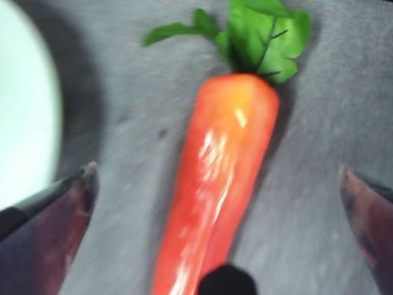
What is the vertical displacement of the carrot at (219, 147) from the gripper axis in the tool frame, in mm?
2mm up

How far must I push the gripper forward so the fingertips line up with the carrot at (219, 147)?
[A] 36mm
[B] 19mm
[B]

